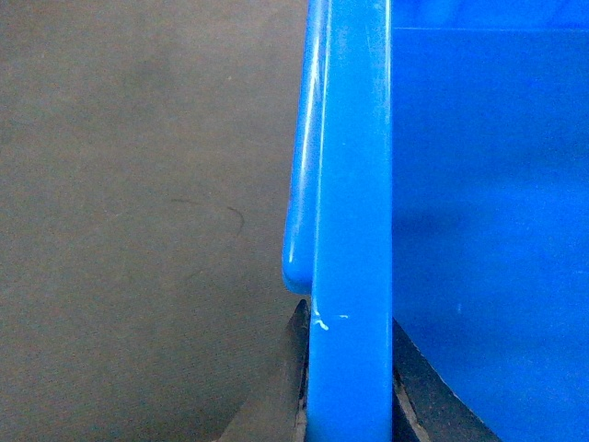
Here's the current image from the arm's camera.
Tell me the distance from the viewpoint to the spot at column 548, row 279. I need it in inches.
9.0
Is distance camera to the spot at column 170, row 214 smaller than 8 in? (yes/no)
No
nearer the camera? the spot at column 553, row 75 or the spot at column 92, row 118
spot at column 553, row 75
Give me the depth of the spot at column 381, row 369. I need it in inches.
2.7
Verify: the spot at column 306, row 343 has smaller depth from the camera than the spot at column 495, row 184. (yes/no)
Yes
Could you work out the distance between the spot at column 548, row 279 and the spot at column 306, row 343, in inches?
8.2
